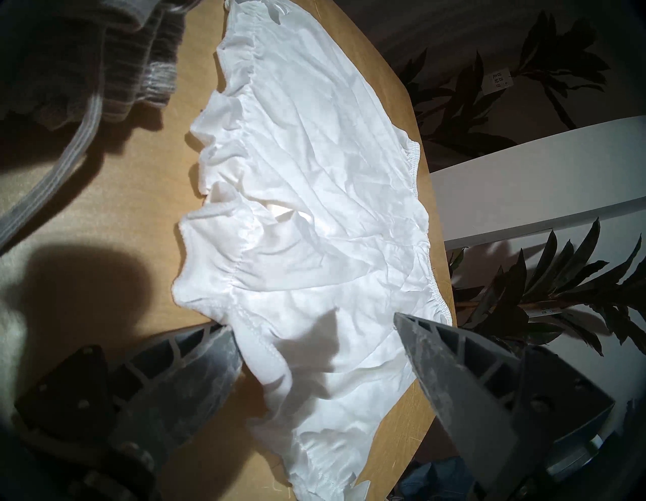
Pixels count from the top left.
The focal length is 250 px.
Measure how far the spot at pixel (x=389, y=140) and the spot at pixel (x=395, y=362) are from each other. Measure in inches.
9.8 inches
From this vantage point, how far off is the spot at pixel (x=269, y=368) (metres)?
0.114 metres
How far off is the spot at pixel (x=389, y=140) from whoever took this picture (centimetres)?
29.3 centimetres
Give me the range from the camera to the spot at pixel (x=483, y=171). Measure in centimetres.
61.3 centimetres
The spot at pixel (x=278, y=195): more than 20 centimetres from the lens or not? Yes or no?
no
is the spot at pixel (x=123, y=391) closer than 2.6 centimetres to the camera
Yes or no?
no
